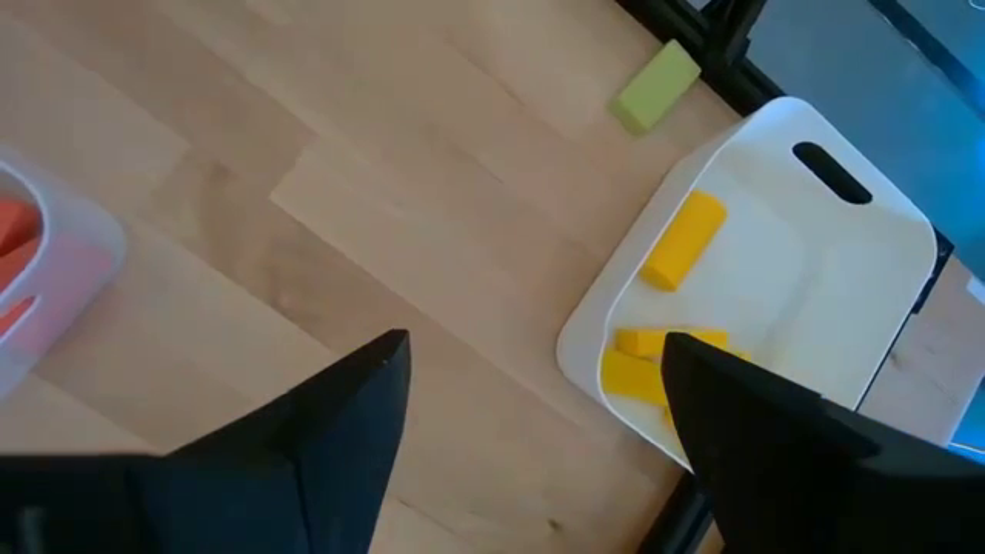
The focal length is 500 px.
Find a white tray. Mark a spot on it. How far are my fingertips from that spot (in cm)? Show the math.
Where the fingertips would meet: at (539, 361), depth ≈ 10.9 cm
White tray: at (808, 276), depth ≈ 34.2 cm
Forward = object depth - fingertip depth = 34.2 - 10.9 = 23.3 cm
Right of the fingertips ≈ 21.0 cm
Down from the fingertips ≈ -1.9 cm
Straight-line distance = sqrt(forward^2 + right^2 + down^2) = sqrt(23.3^2 + 21.0^2 + (-1.9)^2) = 31.4 cm
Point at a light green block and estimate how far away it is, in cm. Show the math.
Position in the image: (668, 76)
Edges: (623, 124), (688, 54)
Span in the image = sqrt((688 - 623)^2 + (124 - 54)^2) = 96 px
Real span ≈ 6.5 cm
Depth = focal length * real span / span in the image = 500 * 6.5 / 96 = 33.9 cm
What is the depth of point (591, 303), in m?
0.302
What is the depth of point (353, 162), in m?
0.292
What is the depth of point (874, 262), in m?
0.309
